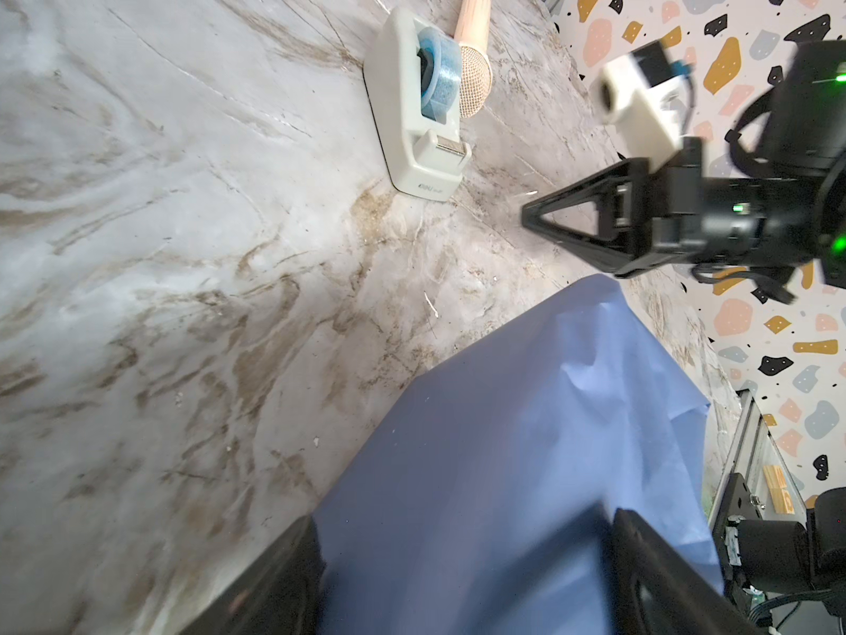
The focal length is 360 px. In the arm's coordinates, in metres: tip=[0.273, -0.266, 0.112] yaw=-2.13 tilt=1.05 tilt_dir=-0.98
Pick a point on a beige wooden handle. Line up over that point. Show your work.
Beige wooden handle: pixel (466, 32)
Spot straight below the gripper: (465, 541)
Error right in the image ≈ 0.046 m
Error up in the image ≈ 0.392 m
Image right, in the arm's axes = (cos(yaw), sin(yaw)) = (cos(-2.13), sin(-2.13)) = (-0.531, -0.848)
Image up, in the arm's axes = (-sin(yaw), cos(yaw)) = (0.848, -0.531)
Move = error right × image right + error up × image up = 0.046 × (-0.531, -0.848) + 0.392 × (0.848, -0.531) = (0.308, -0.247) m
Goal = tip + move = (0.273, -0.266) + (0.308, -0.247) = (0.581, -0.513) m
Length of the move = √(0.308² + (-0.247)²) = 0.395 m
Lined up already (within 0.02 m)? 0.395 ≥ 0.02, so no
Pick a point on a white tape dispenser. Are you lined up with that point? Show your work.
White tape dispenser: pixel (413, 58)
Spot straight below the gripper: (465, 541)
Error right in the image ≈ -0.008 m
Error up in the image ≈ 0.275 m
Image right, in the arm's axes = (cos(yaw), sin(yaw)) = (cos(-2.13), sin(-2.13)) = (-0.531, -0.848)
Image up, in the arm's axes = (-sin(yaw), cos(yaw)) = (0.848, -0.531)
Move = error right × image right + error up × image up = -0.008 × (-0.531, -0.848) + 0.275 × (0.848, -0.531) = (0.237, -0.139) m
Goal = tip + move = (0.273, -0.266) + (0.237, -0.139) = (0.510, -0.405) m
Length of the move = √(0.237² + (-0.139)²) = 0.275 m
Lined up (within 0.02 m)? 0.275 ≥ 0.02, so no
